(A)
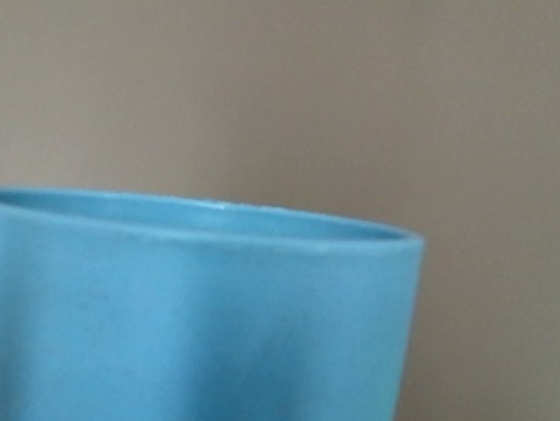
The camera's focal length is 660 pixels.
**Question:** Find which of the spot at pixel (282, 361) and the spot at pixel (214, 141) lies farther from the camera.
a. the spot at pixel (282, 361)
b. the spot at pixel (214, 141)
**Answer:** b

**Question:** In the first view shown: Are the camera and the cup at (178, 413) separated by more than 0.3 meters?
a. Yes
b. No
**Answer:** b

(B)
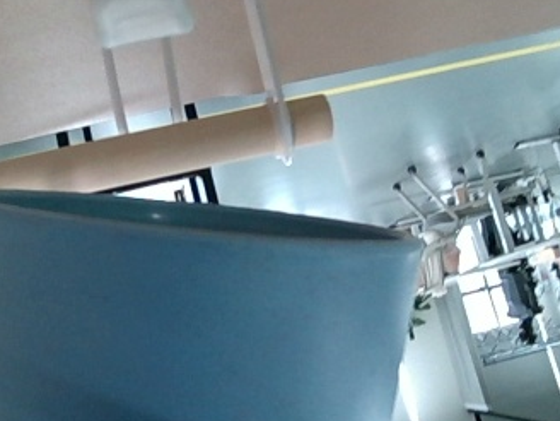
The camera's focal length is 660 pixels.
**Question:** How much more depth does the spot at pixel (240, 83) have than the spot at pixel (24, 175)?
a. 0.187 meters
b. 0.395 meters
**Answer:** b

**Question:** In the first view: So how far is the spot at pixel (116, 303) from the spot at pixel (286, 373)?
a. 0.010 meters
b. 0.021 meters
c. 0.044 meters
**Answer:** c

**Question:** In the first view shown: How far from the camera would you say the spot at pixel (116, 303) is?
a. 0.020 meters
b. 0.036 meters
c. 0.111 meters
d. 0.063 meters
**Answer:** c

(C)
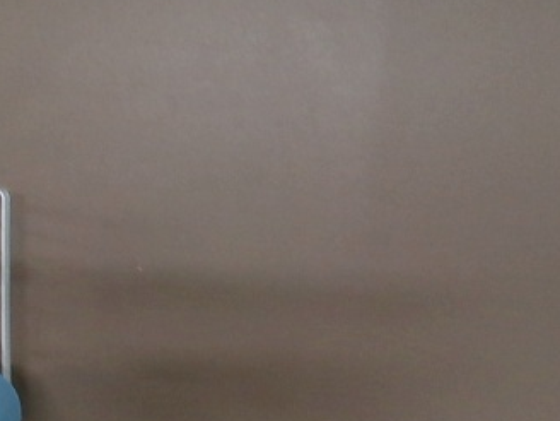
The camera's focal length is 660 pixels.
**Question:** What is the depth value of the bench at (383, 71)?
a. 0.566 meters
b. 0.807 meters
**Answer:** a

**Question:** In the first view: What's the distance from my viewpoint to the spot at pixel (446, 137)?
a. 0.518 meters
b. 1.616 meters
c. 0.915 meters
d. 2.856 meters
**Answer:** a

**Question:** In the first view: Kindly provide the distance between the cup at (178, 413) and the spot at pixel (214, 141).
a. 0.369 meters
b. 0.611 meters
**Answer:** a

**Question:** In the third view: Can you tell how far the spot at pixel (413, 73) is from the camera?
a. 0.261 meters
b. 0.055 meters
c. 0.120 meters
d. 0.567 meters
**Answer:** d

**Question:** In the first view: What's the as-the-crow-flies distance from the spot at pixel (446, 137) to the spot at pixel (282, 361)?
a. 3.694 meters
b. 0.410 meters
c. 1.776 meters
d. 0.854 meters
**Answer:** b

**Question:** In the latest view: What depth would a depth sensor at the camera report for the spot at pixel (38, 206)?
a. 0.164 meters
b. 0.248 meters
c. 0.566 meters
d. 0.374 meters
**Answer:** c

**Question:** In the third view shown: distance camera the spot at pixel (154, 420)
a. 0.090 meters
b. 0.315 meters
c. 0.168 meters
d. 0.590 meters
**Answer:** d

